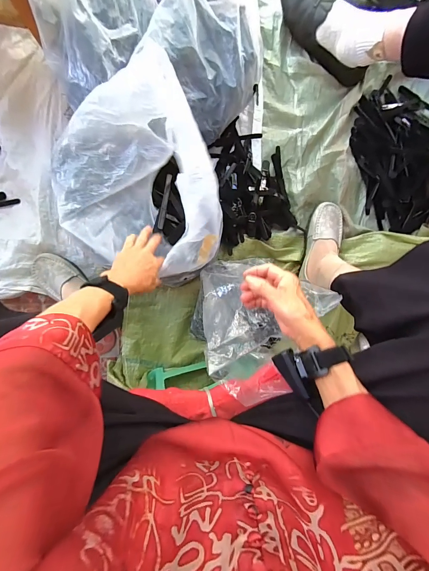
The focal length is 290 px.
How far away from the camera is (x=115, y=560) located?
0.172m

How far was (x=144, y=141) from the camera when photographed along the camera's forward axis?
1.591 feet

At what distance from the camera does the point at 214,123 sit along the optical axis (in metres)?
0.563

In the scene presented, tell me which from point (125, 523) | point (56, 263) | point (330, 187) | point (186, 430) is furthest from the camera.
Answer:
point (330, 187)

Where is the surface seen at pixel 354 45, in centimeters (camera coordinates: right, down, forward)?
(27.3, -46.8, 55.9)

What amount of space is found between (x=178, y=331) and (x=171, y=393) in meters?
0.192

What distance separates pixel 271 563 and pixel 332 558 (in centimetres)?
6.1

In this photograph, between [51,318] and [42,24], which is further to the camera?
[42,24]

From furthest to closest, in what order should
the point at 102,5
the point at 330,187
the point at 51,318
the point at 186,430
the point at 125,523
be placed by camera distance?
the point at 330,187
the point at 102,5
the point at 186,430
the point at 51,318
the point at 125,523

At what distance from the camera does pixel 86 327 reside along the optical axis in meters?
0.315

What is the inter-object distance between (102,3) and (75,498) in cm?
65.8

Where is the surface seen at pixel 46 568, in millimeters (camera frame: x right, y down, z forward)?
(-88, 149, 151)

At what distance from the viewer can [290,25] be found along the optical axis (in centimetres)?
60.1

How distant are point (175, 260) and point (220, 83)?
34.1cm

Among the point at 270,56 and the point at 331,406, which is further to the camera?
the point at 270,56

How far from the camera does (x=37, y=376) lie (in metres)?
0.244

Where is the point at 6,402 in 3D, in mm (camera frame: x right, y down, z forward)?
(-156, 88, 216)

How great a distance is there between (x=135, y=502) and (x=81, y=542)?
0.188 ft

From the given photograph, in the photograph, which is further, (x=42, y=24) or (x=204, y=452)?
(x=42, y=24)

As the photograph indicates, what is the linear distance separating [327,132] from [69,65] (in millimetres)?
516

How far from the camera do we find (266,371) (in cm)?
49.0

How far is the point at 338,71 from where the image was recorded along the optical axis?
24.51 inches

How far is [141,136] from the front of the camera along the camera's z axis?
479mm
